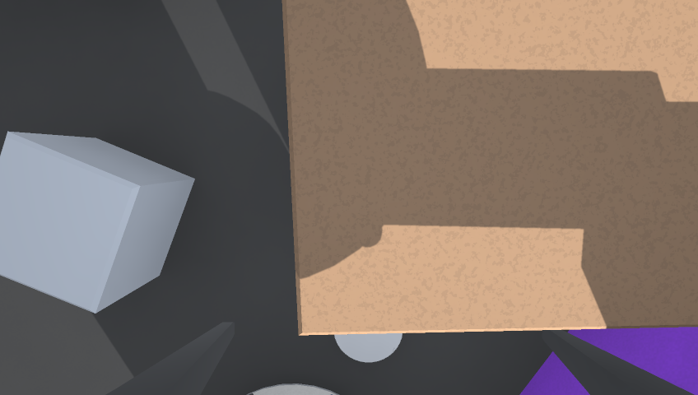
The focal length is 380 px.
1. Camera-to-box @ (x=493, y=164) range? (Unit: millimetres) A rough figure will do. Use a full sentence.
The distance between the lens and the box @ (x=493, y=164) is 58 mm.
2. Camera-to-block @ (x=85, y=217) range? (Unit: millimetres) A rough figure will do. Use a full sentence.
The distance between the lens and the block @ (x=85, y=217) is 103 mm.
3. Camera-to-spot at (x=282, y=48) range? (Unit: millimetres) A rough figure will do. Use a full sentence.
The distance between the lens and the spot at (x=282, y=48) is 133 mm.
